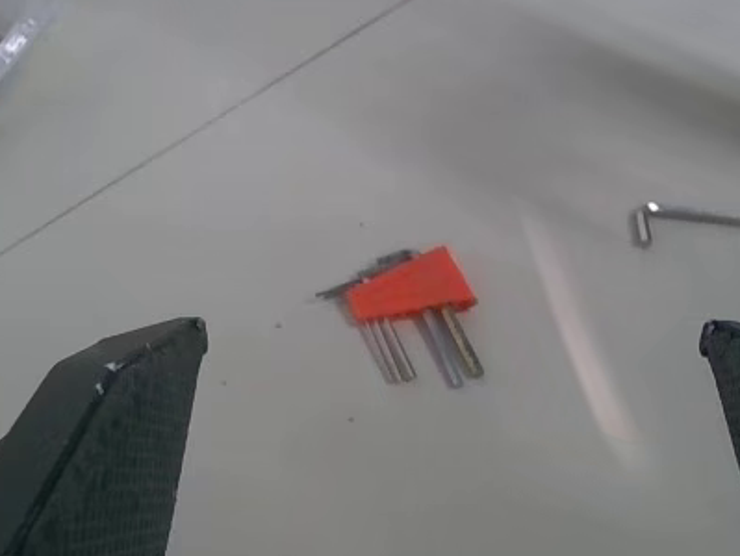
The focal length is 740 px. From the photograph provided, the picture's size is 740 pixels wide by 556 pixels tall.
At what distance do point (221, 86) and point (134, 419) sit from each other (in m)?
0.335

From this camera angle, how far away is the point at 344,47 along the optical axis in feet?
1.385

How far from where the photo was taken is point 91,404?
6.9 centimetres

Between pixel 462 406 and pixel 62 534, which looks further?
pixel 462 406

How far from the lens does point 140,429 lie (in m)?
0.077

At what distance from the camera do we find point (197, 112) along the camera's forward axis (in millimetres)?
371

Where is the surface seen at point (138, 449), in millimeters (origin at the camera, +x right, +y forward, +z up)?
(-24, 77, -18)

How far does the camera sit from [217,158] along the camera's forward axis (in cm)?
34.8

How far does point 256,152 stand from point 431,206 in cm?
8.8

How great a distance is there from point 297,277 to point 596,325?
0.401 feet

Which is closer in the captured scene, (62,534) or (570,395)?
(62,534)

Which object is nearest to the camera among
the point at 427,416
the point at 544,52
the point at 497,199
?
the point at 427,416

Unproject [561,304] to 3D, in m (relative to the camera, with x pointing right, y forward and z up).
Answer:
(0.078, 0.300, -0.011)

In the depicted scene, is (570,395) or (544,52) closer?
(570,395)

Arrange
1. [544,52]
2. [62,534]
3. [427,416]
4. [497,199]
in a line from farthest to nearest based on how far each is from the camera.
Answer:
1. [544,52]
2. [497,199]
3. [427,416]
4. [62,534]

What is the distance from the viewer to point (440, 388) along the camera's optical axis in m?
0.269

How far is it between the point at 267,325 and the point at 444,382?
0.231ft

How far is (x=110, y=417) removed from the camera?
0.232ft

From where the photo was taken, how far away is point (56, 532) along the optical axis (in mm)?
61

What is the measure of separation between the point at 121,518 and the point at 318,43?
384mm

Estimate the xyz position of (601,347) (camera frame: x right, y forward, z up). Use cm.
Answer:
(9.1, 28.7, -2.8)

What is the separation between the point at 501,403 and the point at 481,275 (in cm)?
6.3

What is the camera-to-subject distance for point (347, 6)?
45.4 centimetres
